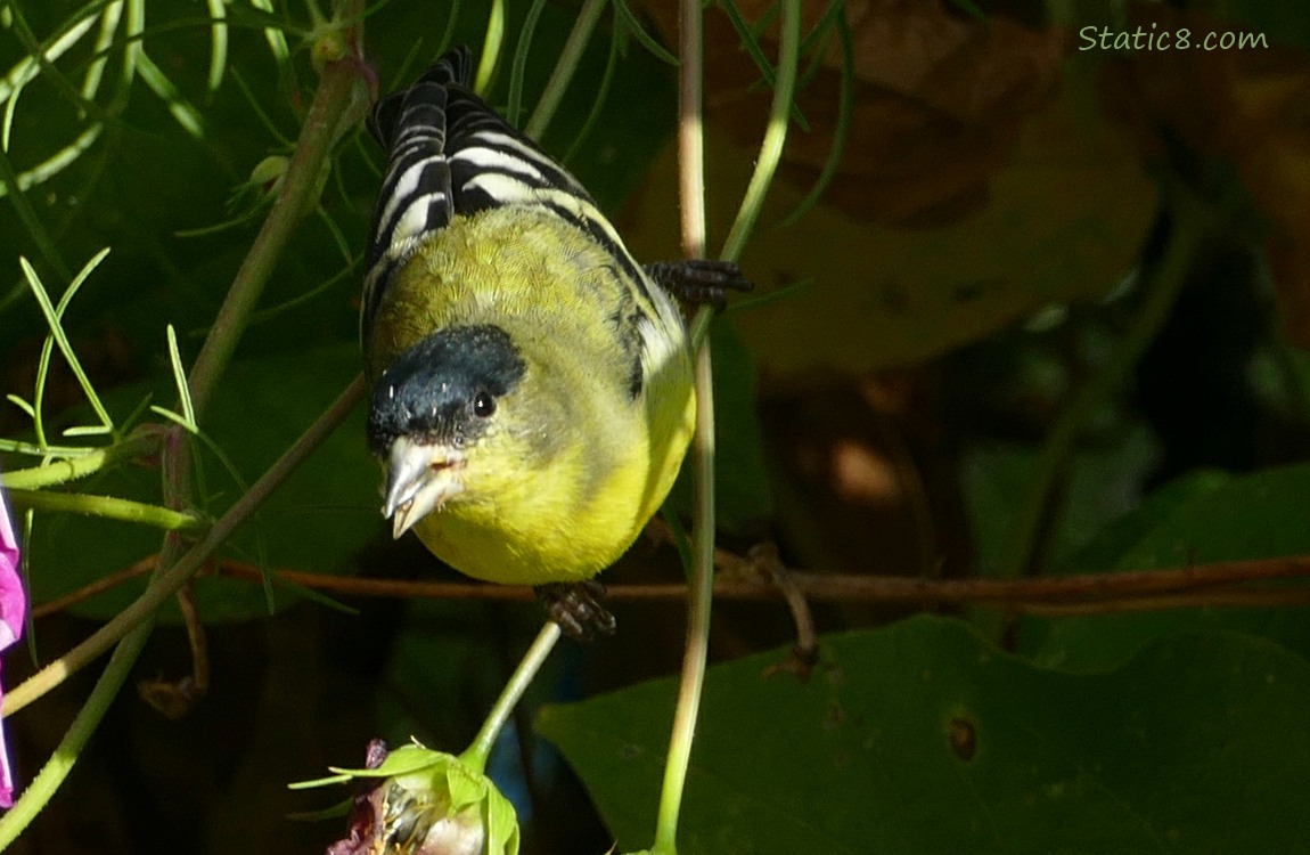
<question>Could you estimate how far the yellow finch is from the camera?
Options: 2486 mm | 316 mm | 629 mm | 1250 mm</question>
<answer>316 mm</answer>
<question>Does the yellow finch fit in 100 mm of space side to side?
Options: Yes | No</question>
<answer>Yes</answer>
